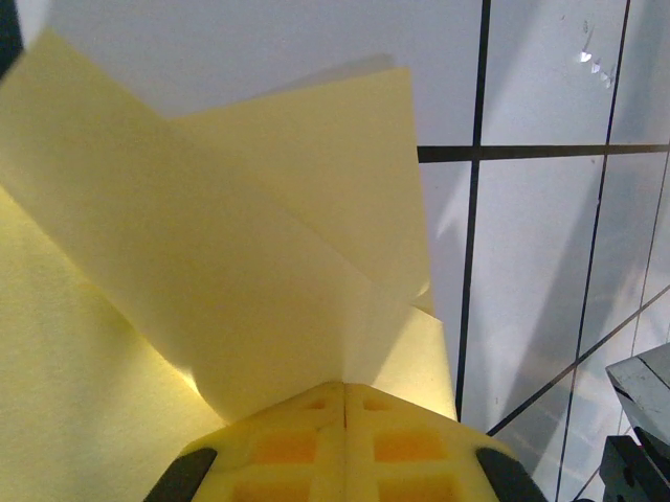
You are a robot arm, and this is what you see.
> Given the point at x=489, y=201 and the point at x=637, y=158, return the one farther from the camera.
point at x=637, y=158
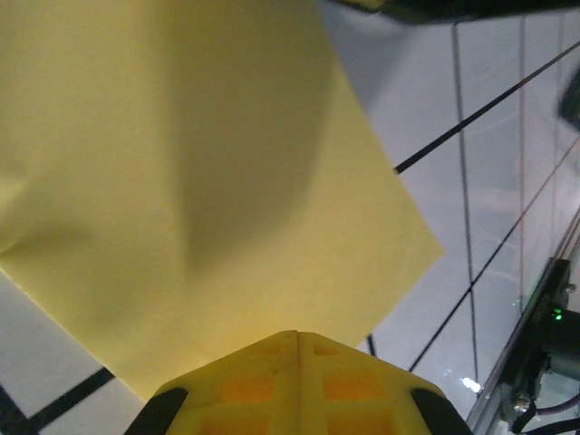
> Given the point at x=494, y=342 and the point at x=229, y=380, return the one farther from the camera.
point at x=494, y=342
